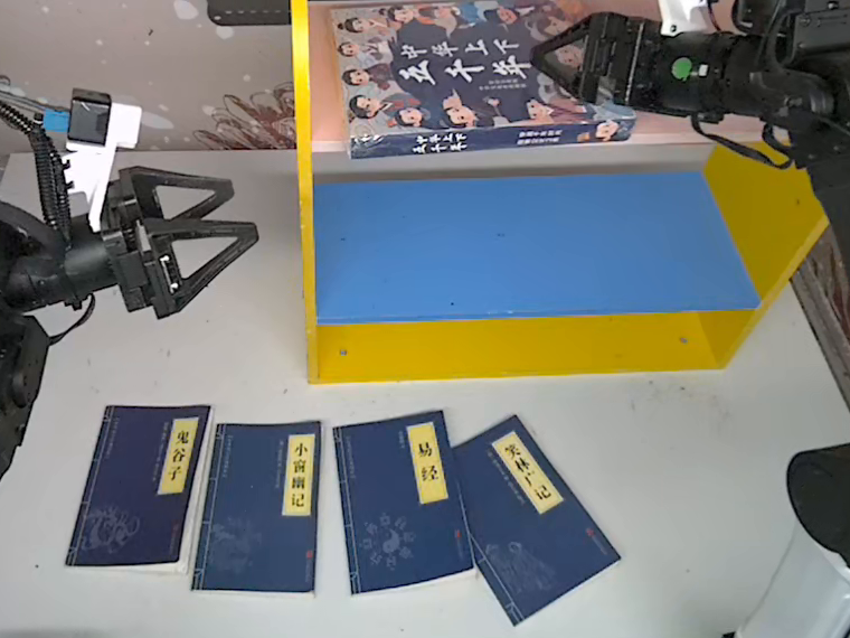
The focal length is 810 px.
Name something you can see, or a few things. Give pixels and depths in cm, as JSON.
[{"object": "rightmost tilted blue book", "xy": [526, 527], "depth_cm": 85.8}]
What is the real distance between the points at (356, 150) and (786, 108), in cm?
30.2
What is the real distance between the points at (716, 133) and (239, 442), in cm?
59.8
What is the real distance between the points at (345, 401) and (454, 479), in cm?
16.3
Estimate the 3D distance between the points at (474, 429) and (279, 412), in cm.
23.0
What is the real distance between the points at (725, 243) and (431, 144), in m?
0.49
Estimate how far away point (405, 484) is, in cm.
89.4
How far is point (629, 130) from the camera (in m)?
0.67
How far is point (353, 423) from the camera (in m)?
0.94
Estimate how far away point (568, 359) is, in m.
0.99
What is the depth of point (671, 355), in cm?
99.0
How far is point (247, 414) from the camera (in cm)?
96.4
